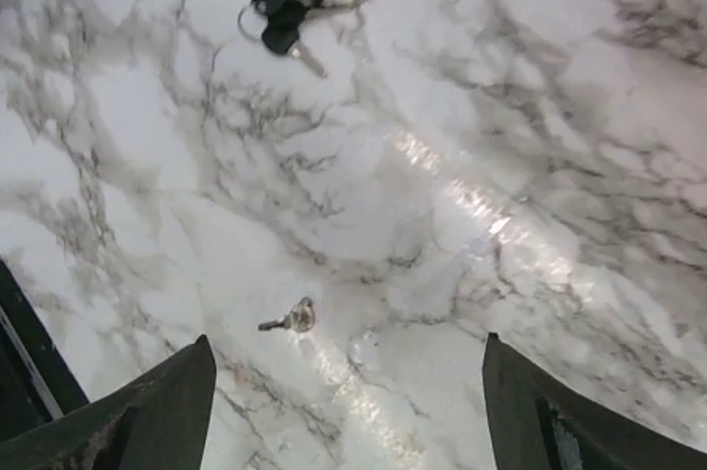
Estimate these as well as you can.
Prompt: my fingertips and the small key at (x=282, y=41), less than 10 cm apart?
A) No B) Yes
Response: A

